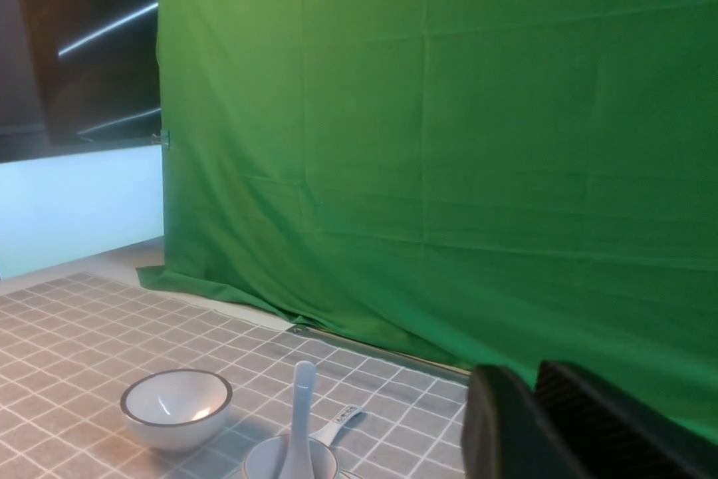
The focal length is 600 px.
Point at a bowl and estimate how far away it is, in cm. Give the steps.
Position in the image: (175, 403)
Edge pixels: (121, 410), (229, 410)
Apparent size = 229 - 121 = 108 px
Real size ≈ 10.7 cm
Distance from the camera = focal length × real size / apparent size = 600 × 10.7 / 108 = 59.4 cm
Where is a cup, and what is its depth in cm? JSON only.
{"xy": [267, 454], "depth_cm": 53.0}
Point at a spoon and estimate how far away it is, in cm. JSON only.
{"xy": [302, 386], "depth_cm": 49.3}
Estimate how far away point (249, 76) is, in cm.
92.7
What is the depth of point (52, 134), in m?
1.85
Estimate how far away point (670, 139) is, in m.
0.62
